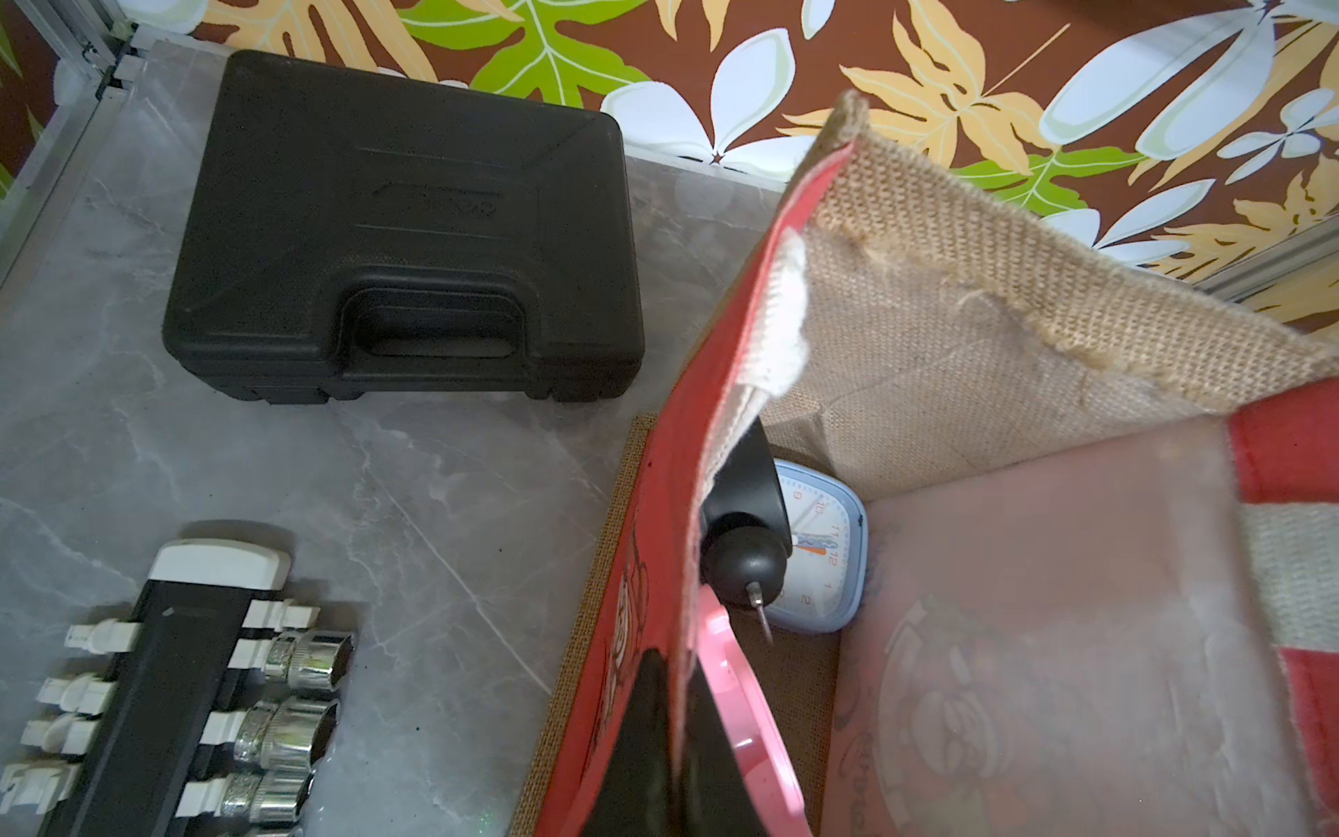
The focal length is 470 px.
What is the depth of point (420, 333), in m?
0.284
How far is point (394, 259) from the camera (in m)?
0.251
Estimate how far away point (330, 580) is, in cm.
25.2
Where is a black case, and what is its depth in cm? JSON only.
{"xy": [406, 248], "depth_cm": 25.5}
